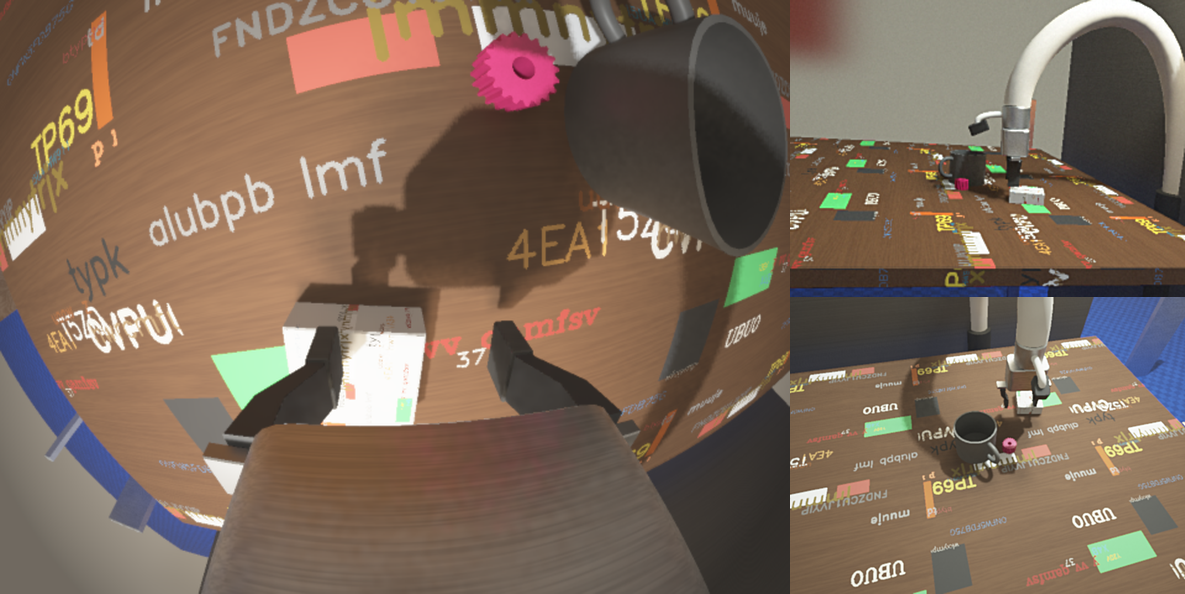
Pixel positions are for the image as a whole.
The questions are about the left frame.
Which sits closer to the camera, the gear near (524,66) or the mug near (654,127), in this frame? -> mug
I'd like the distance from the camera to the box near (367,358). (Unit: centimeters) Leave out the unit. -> 13.9
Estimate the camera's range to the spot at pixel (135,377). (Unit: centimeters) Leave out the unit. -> 18.1
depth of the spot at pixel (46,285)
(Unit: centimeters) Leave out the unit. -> 14.3
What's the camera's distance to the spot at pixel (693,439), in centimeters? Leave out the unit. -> 26.1
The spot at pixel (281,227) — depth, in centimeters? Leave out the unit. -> 13.8
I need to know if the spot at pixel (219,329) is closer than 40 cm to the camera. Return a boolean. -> True
